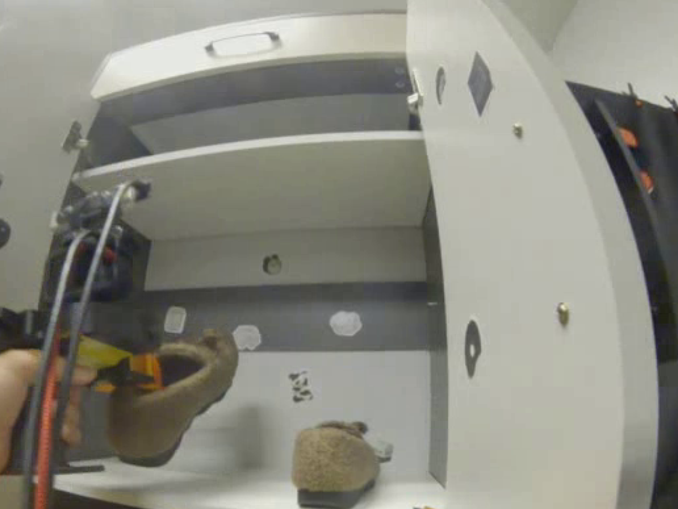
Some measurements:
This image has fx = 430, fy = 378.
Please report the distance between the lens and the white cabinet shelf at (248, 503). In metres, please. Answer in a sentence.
The estimated depth of the white cabinet shelf at (248, 503) from the camera is 0.336 metres.
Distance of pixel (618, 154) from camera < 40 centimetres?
No.
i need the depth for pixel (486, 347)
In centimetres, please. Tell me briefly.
Along the camera's viewing axis, pixel (486, 347) is 23.5 centimetres out.
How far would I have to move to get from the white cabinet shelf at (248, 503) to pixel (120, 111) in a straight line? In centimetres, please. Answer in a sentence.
In the real scene, the white cabinet shelf at (248, 503) and pixel (120, 111) are separated by 66.1 centimetres, point to point.
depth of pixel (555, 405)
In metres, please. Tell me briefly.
Pixel (555, 405) has a depth from the camera of 0.136 metres.
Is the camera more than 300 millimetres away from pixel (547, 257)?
No.
